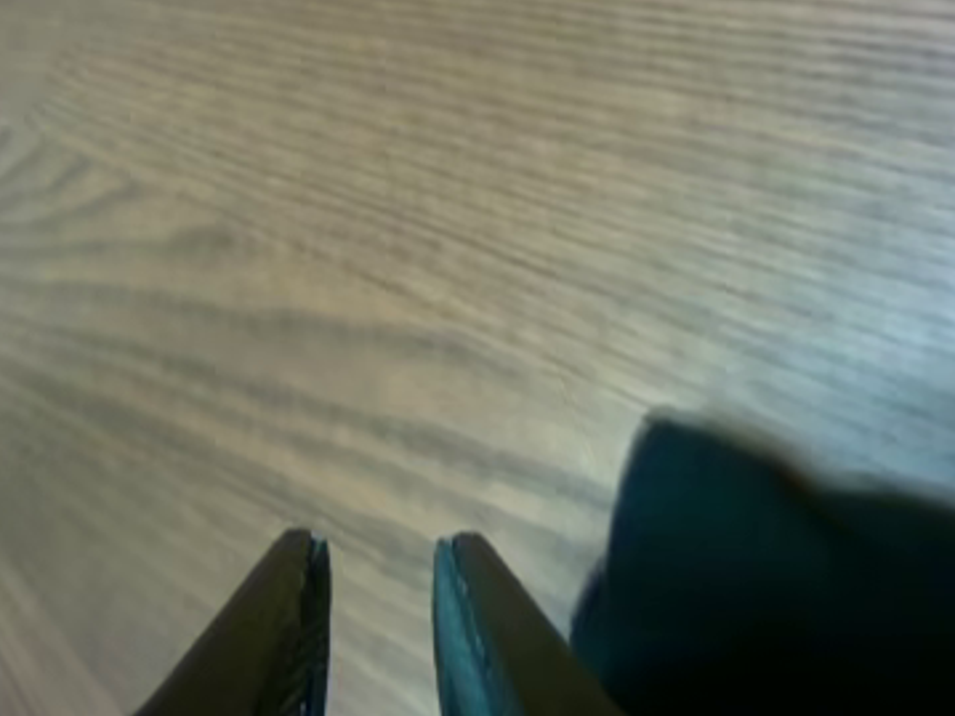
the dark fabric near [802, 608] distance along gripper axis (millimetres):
21
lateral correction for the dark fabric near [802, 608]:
right
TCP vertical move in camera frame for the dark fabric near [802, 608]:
down
